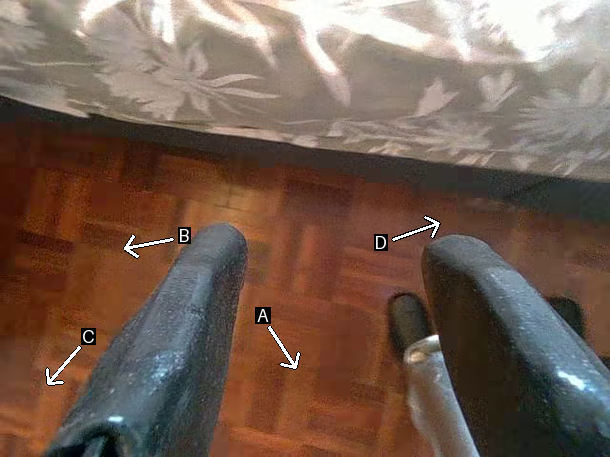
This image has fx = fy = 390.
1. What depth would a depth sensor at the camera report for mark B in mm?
About 764mm from the camera.
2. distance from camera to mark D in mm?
About 695mm.
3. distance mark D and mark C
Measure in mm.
About 831mm.
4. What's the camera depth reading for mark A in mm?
Close to 693mm.
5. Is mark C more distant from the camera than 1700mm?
no
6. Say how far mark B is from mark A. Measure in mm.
Roughly 408mm.
